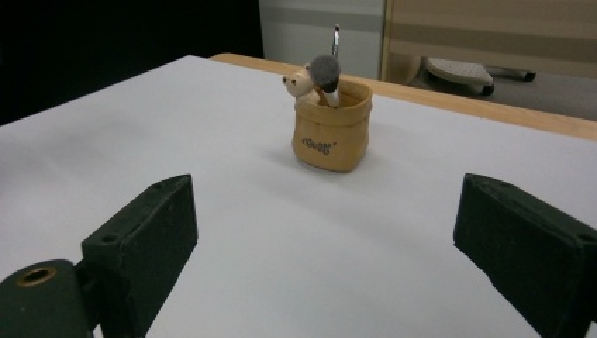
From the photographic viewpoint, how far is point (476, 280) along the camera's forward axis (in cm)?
21.8

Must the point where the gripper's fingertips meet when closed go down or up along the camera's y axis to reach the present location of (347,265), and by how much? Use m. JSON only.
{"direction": "down", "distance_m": 0.068}

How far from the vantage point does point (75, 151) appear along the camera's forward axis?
1.320 feet

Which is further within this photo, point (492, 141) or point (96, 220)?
point (492, 141)

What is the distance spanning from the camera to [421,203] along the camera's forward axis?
282 millimetres

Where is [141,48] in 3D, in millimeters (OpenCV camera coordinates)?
(-687, -530, 1338)

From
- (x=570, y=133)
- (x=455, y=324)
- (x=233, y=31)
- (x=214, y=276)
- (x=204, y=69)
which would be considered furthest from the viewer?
(x=233, y=31)

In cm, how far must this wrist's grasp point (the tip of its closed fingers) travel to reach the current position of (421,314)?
14.7

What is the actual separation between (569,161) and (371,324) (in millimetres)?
283

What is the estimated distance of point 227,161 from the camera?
1.181 feet

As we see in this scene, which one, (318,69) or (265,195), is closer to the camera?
(318,69)

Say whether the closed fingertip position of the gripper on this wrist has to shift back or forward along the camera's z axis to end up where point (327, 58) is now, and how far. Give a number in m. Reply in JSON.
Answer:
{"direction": "forward", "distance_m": 0.115}

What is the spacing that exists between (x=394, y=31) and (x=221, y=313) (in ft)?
4.954

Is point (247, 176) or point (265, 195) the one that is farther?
point (247, 176)

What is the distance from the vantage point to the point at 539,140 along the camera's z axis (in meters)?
0.347

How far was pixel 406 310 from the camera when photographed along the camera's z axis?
8.08 inches

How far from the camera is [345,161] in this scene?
1.026 ft

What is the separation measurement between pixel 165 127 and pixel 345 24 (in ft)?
4.371

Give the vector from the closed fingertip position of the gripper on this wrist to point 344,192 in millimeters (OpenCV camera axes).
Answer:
(37, 17, 191)

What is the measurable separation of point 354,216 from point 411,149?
126mm

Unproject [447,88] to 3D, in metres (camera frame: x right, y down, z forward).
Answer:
(0.896, -0.485, 1.827)

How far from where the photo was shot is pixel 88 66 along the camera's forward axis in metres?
1.183

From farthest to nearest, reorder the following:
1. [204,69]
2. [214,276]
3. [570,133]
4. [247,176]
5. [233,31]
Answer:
[233,31] → [204,69] → [570,133] → [247,176] → [214,276]

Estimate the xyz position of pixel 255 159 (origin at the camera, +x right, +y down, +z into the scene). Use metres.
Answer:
(-0.049, -0.011, 0.358)

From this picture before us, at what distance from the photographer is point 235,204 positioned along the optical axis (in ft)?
0.984

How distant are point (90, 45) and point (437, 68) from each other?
1763 millimetres

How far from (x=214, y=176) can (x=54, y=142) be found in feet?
0.877
